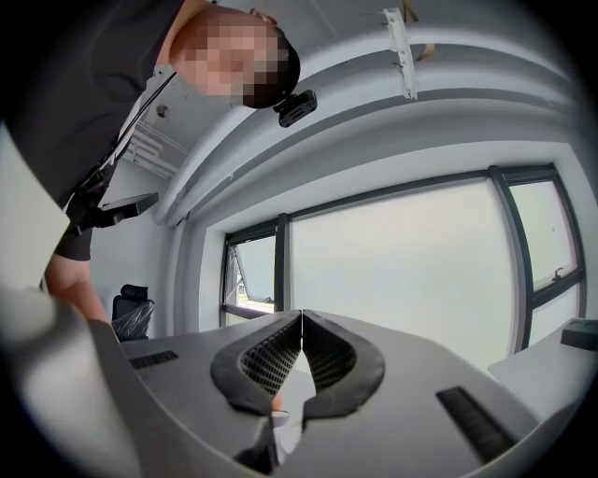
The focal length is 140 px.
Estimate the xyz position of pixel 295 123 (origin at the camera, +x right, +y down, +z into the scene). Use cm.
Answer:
(-2.9, -58.4, 60.5)

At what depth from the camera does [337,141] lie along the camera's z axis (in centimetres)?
74.2

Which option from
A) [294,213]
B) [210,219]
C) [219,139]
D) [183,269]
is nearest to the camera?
[219,139]

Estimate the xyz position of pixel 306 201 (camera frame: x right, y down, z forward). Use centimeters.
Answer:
(4.0, -26.6, 99.4)

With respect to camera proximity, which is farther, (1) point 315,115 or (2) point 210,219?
(2) point 210,219

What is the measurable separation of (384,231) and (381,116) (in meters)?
0.682

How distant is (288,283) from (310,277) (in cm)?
17.7

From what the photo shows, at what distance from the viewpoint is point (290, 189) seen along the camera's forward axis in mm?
856

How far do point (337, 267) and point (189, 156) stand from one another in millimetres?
1309

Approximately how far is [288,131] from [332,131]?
0.254 metres

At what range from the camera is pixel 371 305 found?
0.767 m

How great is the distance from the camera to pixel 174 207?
5.228ft

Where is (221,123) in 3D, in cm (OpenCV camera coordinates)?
(-41.5, -59.9, 56.0)

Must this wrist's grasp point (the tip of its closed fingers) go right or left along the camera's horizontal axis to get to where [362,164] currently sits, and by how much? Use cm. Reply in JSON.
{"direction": "right", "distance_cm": 31.4}

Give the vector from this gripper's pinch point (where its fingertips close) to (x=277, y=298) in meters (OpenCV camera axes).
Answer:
(-0.170, 0.402, 0.906)

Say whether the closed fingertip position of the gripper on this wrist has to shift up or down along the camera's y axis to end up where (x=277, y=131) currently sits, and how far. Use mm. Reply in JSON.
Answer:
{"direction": "up", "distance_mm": 622}

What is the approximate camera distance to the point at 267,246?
4.484 feet

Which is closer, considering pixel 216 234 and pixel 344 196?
pixel 344 196

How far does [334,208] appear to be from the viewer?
1008 millimetres

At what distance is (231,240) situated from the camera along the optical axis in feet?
5.105

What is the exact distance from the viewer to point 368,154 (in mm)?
629

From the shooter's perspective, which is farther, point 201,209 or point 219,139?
point 201,209

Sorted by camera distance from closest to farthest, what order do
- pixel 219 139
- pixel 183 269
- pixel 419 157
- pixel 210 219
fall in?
pixel 419 157 → pixel 219 139 → pixel 210 219 → pixel 183 269

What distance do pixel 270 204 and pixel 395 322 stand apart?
1140 millimetres

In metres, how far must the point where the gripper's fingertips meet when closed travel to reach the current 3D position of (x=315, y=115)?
0.799

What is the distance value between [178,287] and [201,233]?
0.906 meters

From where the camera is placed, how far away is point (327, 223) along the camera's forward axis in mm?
1054
